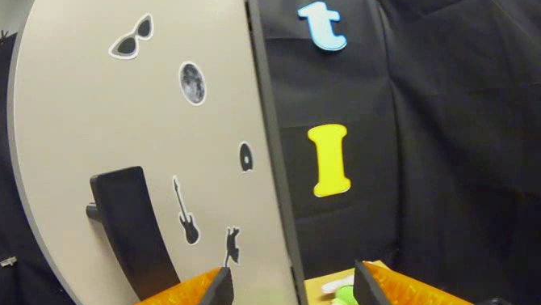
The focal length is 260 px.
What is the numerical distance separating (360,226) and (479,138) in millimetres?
745

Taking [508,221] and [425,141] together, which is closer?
[508,221]

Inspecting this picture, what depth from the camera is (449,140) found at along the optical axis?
3.078 feet

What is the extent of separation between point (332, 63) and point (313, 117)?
1.101ft

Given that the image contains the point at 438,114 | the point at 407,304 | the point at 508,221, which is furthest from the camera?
the point at 438,114

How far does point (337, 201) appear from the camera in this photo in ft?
3.946

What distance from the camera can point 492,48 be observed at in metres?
0.619

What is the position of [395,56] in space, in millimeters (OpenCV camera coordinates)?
(663, -603, 1232)

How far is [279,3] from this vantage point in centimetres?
116.6

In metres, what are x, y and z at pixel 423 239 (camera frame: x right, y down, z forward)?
(0.761, 0.499, 1.104)

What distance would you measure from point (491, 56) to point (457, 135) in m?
0.409

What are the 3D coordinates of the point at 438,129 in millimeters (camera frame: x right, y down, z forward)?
(738, -123, 996)

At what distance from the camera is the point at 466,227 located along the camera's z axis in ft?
2.735

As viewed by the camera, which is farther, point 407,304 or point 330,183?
point 330,183

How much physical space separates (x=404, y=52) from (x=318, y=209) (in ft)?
3.316

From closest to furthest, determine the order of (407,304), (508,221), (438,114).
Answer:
(407,304), (508,221), (438,114)

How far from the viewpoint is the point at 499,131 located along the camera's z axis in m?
0.670

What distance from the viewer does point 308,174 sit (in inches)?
46.32

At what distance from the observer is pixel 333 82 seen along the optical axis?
120.5 centimetres

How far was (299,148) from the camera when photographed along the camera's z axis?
46.08 inches

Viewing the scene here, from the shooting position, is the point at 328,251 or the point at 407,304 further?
the point at 328,251

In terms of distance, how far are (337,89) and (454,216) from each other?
2.845 feet

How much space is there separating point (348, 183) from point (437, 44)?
2.828 feet
